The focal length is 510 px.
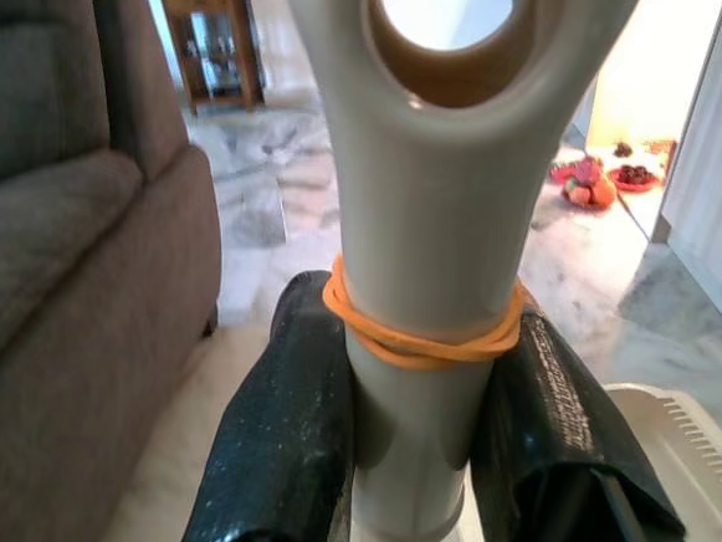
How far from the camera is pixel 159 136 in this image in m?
0.90

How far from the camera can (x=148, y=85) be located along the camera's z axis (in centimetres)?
87.6

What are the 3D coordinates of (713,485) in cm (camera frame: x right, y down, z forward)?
(28.0, 17.0, 39.8)

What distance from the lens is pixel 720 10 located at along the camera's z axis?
108.5 cm

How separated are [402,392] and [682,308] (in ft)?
4.37

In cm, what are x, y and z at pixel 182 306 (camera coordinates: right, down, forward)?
(-33.3, 6.5, 94.8)

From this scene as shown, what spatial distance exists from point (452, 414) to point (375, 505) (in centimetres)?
2.4

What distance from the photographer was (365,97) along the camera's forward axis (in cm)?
7.5

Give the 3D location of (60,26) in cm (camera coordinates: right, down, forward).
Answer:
(-47.2, -38.3, 78.9)

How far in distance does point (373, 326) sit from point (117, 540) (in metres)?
0.99

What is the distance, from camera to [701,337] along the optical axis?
108.7cm

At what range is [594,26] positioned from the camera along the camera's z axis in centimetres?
6.8

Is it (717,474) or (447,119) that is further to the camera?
(717,474)

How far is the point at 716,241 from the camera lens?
110.4 centimetres

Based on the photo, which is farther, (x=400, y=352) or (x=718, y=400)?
(x=718, y=400)

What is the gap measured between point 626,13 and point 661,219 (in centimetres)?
149.0

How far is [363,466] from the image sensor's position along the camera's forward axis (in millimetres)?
75

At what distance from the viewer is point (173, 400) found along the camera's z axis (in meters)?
1.07

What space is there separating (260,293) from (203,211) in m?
0.39

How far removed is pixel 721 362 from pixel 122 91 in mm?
1258

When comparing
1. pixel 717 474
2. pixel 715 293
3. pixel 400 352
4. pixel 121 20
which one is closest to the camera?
pixel 400 352

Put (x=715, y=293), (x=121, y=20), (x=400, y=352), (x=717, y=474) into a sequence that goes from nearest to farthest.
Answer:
(x=400, y=352) < (x=717, y=474) < (x=121, y=20) < (x=715, y=293)

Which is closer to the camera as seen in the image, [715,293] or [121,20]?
[121,20]
